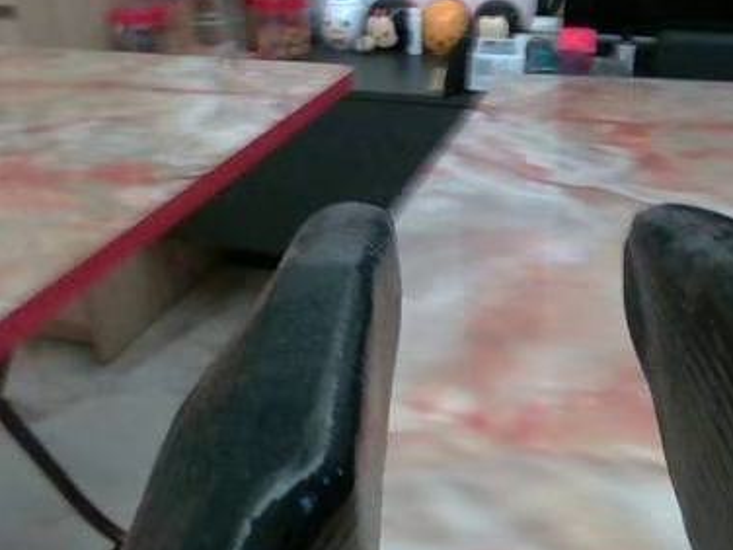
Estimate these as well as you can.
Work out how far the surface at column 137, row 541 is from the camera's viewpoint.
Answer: 7 centimetres
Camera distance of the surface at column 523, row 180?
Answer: 55 centimetres
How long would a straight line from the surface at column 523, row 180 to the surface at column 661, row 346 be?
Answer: 48 centimetres
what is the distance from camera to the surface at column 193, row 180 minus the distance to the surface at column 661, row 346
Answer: 49 centimetres
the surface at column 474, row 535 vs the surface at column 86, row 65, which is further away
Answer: The surface at column 86, row 65
